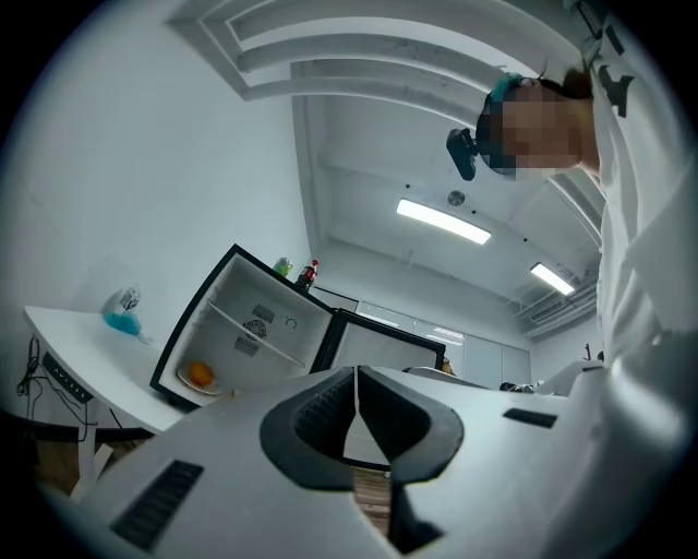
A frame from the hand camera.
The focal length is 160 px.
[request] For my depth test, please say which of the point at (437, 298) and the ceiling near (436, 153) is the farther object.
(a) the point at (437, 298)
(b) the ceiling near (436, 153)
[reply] a
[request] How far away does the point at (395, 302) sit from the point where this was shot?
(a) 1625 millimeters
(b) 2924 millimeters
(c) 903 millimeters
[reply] b
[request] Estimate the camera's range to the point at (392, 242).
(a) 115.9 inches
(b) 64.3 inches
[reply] a
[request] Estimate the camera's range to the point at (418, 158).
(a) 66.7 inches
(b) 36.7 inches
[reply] a
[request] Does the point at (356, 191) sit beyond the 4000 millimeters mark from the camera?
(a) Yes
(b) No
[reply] b
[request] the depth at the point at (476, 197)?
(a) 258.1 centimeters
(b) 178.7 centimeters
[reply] b
